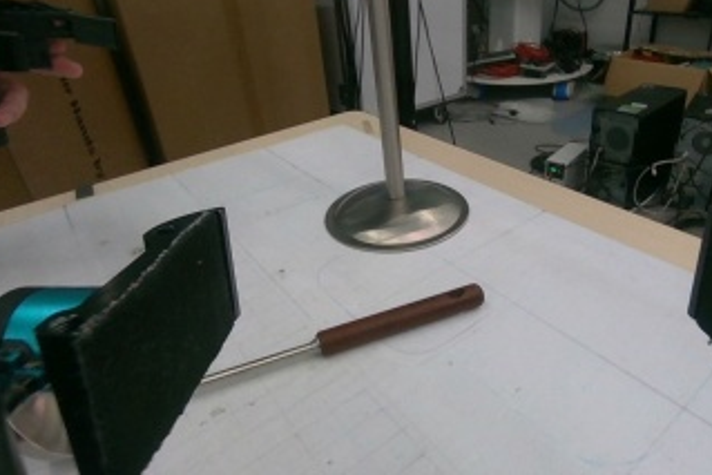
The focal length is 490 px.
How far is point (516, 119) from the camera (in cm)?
269.4
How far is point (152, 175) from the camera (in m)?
0.663
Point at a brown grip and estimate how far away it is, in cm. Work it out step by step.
Position in the image: (340, 337)
Edges: (321, 344), (483, 293)
Span in pixels = √((483 − 321)² + (344 − 293)²) = 170 px
Physical span ≈ 12.1 cm
Distance = focal length × physical span ÷ span in pixels = 490 × 12.1 ÷ 170 = 34.9 cm
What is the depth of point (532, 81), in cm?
287.4
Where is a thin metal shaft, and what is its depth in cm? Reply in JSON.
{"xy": [311, 346], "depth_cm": 33.4}
